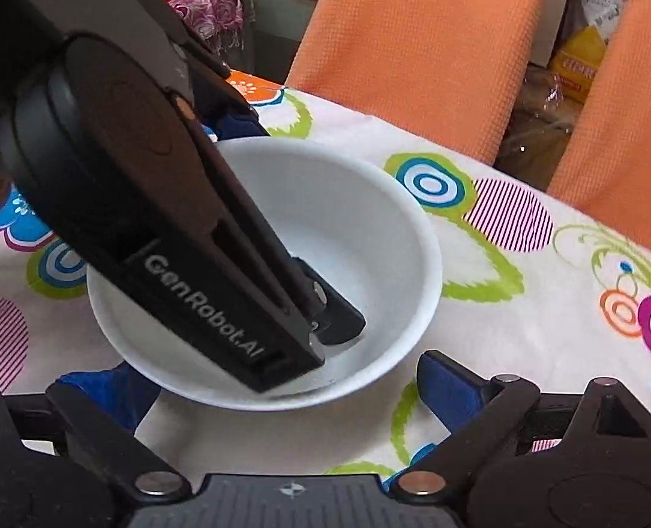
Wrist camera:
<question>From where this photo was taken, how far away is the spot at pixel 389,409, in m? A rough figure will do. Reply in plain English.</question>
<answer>The camera is separated from the spot at pixel 389,409 by 0.17 metres.</answer>
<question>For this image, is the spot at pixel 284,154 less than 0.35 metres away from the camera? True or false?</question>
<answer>True.</answer>
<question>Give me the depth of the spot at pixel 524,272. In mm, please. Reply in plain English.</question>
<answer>The z-distance from the camera to the spot at pixel 524,272 is 217 millimetres.</answer>
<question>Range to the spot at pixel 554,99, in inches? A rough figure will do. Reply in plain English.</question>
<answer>The spot at pixel 554,99 has a depth from the camera of 31 inches.</answer>
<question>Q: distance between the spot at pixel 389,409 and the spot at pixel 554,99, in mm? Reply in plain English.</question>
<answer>The spot at pixel 389,409 and the spot at pixel 554,99 are 847 millimetres apart.</answer>
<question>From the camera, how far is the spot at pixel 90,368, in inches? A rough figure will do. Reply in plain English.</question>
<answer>The spot at pixel 90,368 lies at roughly 6 inches from the camera.</answer>
